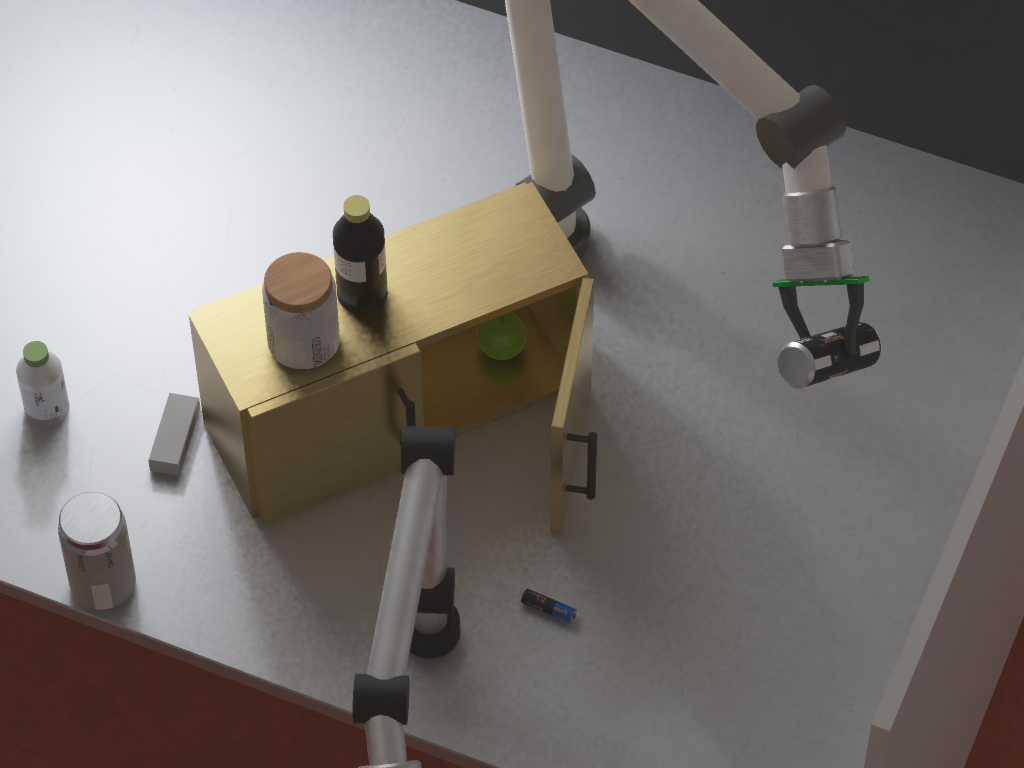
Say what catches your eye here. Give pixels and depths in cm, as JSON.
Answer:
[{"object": "block", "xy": [174, 434], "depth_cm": 416.8}]

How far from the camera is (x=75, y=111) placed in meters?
4.484

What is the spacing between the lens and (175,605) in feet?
13.323

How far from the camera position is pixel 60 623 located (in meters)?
4.844

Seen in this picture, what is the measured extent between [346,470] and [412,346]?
0.209 meters

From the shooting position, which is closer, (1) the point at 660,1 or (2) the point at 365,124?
(1) the point at 660,1

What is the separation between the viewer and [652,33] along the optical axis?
447.6 cm

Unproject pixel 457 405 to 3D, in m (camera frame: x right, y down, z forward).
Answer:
(-0.067, 0.026, 4.202)

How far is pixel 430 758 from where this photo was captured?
4721 millimetres

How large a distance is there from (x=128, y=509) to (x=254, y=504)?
0.158 m

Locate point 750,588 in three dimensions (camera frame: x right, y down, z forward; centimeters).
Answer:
(28.3, 24.2, 407.1)

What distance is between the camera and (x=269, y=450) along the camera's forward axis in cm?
400.0

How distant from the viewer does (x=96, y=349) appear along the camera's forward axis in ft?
14.008

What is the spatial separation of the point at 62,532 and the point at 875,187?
1.166m

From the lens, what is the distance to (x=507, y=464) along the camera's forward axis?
417.1 cm

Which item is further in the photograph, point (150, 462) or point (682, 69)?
point (682, 69)

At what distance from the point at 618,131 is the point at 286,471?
72.0 centimetres

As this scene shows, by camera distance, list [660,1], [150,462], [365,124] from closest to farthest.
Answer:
[660,1] → [150,462] → [365,124]
